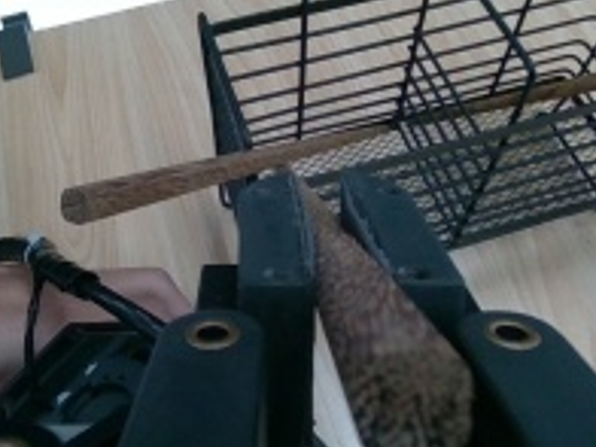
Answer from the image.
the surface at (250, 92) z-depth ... 16.0 inches
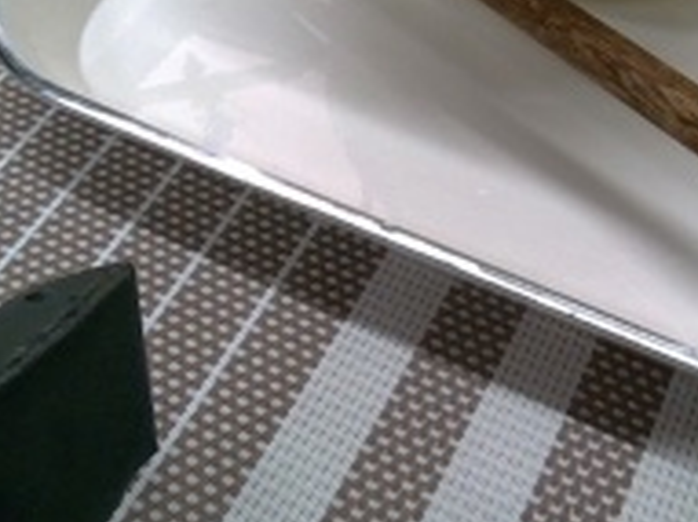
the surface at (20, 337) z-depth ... 2.9 inches
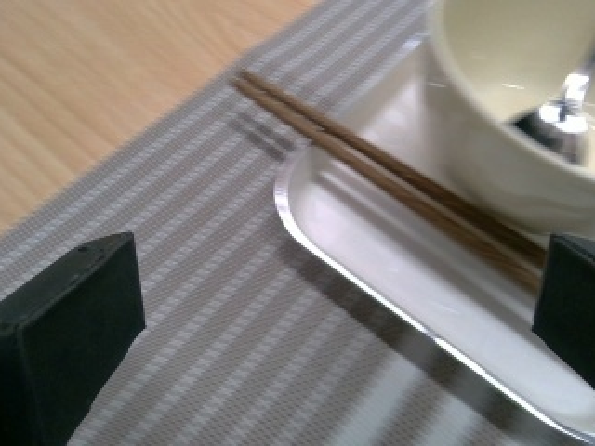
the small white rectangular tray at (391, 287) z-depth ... 6.3 inches
